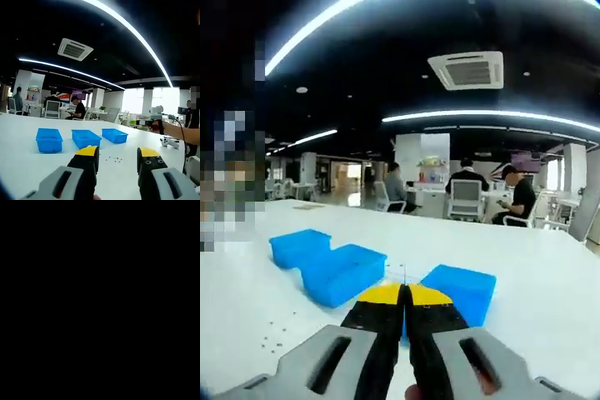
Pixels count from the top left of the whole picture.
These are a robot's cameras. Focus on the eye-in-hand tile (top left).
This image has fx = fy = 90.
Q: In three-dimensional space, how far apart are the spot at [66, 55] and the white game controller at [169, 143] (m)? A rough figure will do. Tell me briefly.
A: Approximately 3.1m.
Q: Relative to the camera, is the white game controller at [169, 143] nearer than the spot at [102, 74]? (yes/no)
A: Yes.
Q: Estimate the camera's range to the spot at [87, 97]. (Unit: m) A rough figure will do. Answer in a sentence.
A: I'd say 5.7m.
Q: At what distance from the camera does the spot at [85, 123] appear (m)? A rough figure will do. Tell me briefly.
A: About 1.1m.
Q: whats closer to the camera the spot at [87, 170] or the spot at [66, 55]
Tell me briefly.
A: Going with the spot at [87, 170].
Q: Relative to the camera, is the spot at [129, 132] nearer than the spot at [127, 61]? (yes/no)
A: Yes.
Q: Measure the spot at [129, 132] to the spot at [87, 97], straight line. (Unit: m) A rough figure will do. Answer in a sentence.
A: That's roughly 5.0m.
